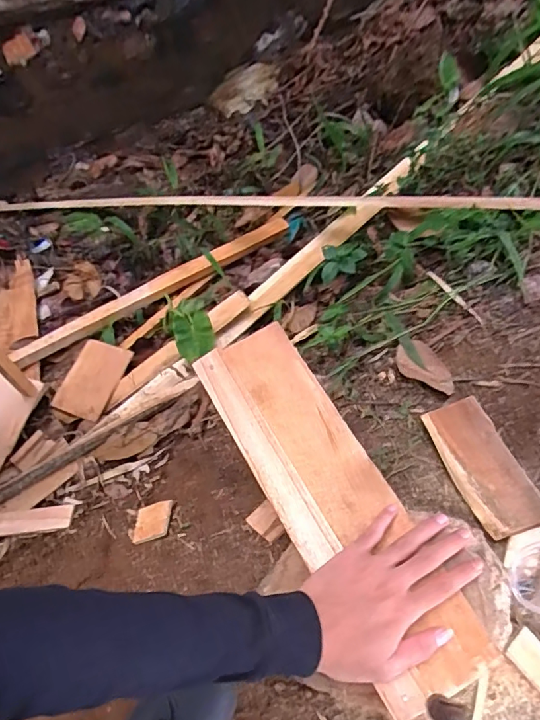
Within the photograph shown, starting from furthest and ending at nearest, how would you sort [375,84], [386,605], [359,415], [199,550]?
[375,84] > [359,415] > [199,550] > [386,605]

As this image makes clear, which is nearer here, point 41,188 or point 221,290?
point 221,290

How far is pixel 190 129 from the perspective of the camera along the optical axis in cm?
153.2

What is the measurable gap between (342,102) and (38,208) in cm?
80.3

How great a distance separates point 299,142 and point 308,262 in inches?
18.34

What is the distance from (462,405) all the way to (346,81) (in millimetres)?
989

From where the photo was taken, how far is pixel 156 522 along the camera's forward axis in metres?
0.68

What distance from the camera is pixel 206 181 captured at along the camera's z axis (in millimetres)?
1300

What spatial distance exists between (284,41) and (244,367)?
1569mm

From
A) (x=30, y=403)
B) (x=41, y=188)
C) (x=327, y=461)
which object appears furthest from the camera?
(x=41, y=188)

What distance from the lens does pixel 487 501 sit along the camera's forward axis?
1.921ft

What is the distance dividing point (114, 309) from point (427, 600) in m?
0.84

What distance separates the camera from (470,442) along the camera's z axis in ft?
2.10

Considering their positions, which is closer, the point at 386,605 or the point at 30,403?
the point at 386,605

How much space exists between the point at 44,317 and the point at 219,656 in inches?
36.95

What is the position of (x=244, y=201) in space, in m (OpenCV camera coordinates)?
(-0.053, -0.309, 1.080)

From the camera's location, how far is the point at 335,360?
83.9 centimetres

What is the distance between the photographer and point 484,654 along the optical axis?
1.264ft

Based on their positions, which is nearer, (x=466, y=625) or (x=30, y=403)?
(x=466, y=625)

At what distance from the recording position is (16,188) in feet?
4.97

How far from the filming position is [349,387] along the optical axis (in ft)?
2.51

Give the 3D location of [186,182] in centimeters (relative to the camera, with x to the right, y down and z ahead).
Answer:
(-20.1, -40.8, 127.4)

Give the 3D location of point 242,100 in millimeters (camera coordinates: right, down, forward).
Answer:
(-84, -764, 1664)
